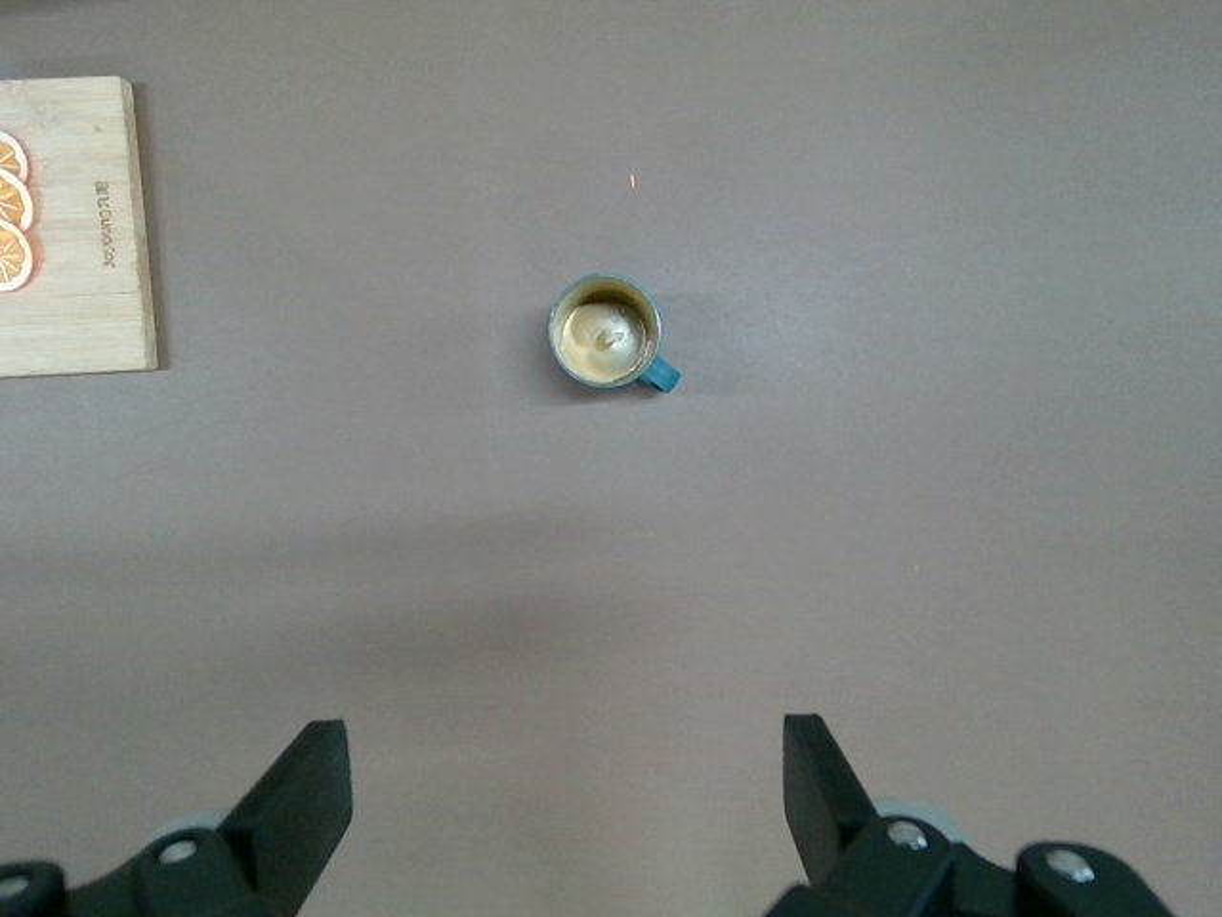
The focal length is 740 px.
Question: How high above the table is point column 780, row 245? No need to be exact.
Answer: 0 centimetres

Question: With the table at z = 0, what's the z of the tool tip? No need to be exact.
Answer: 48 centimetres

